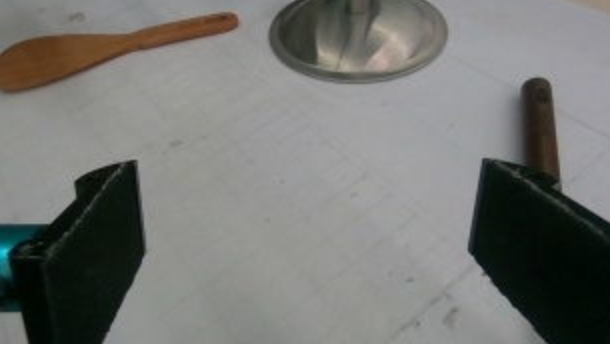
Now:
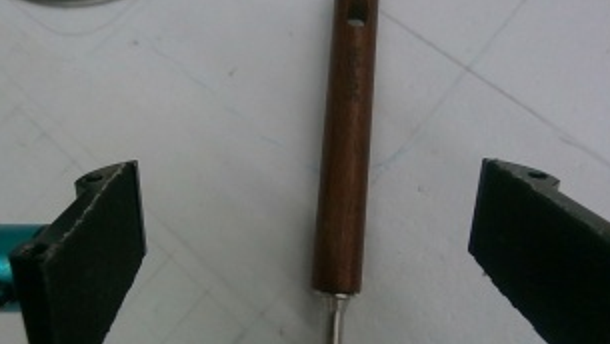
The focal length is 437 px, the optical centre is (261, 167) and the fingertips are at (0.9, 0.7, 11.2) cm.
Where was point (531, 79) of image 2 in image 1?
out of view
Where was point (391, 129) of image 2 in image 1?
[567, 165]
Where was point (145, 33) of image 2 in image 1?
[390, 100]
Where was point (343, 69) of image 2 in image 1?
[535, 121]
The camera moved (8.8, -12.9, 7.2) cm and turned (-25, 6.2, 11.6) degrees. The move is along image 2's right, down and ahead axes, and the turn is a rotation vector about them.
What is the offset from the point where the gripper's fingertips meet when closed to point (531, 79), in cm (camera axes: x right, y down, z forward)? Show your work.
Same point in image 1: out of view, so can't triangulate
Estimated depth ≈ 16.8 cm
Right of the camera = (x - centre x) · depth / focal length = (531 - 261) · 16.8 / 437 = 10.4 cm
Down from the camera = (y - centre y) · depth / focal length = (79 - 167) · 16.8 / 437 = -3.4 cm
Offset = (right, down, depth) - fingertips = (10.4, -3.4, 16.8) - (0.9, 0.7, 11.2) = (9.5, -4.1, 5.6) cm
Is that point where the fingertips would close? no
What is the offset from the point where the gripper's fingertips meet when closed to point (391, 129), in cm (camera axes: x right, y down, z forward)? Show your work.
Same point in image 1: (567, 165)
Lens distortion: small
Without the rotation = (567, 165) rotated by (25, -6.2, -11.6) degrees = (509, -95)
Disparity in y = -95 - 129 = -224 px
Pixels from centre = -95 - 167 = -262 px
Depth = (focal length · move down - pixels from centre · move ahead) / disparity = (437 · (-12.9) - (-262) · 7.2) / (-224) = (-5637.3 - (-1886.4)) / (-224) = -3750.9 / (-224) = 16.7 cm
Right of the camera = (x - centre x) · depth / focal length = (391 - 261) · 16.7 / 437 = 5.0 cm
Down from the camera = (y - centre y) · depth / focal length = (129 - 167) · 16.7 / 437 = -1.5 cm
Offset = (right, down, depth) - fingertips = (5.0, -1.5, 16.7) - (0.9, 0.7, 11.2) = (4.1, -2.2, 5.5) cm
Is that point where the fingertips would close? no
